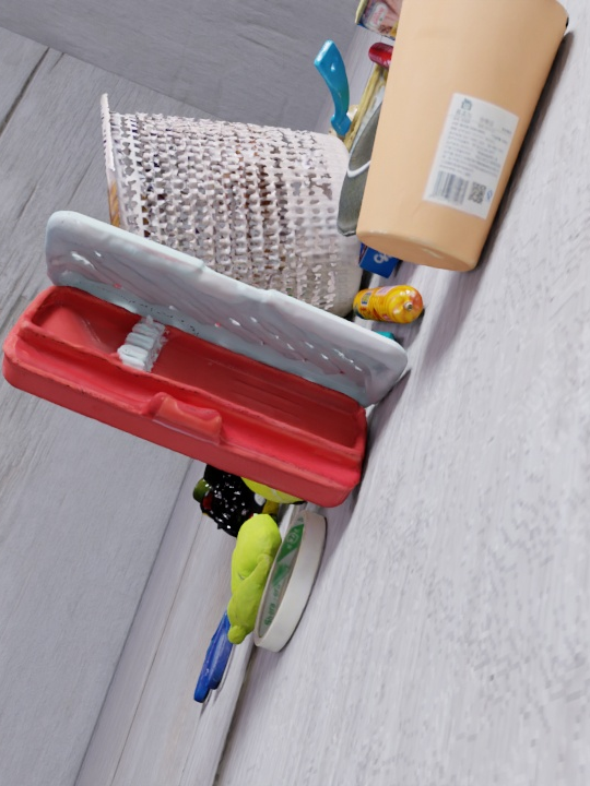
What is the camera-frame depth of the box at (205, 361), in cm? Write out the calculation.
Opposite edges: (20, 315), (366, 453)
Physical size parallel to the image plane: about 19.8 cm
Size in the image = sqrt((366 - 20)^2 + (453 - 315)^2) = 373 px
Focal length: about 1000 px
Depth = focal length * physical size / size in the image = 1000 * 19.8 / 373 = 53.1 cm
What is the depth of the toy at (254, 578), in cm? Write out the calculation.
Opposite edges: (268, 514), (229, 640)
Physical size parallel to the image plane: about 9.2 cm
Size in the image = sqrt((268 - 229)^2 + (640 - 514)^2) = 132 px
Depth = focal length * physical size / size in the image = 1000 * 9.2 / 132 = 69.7 cm
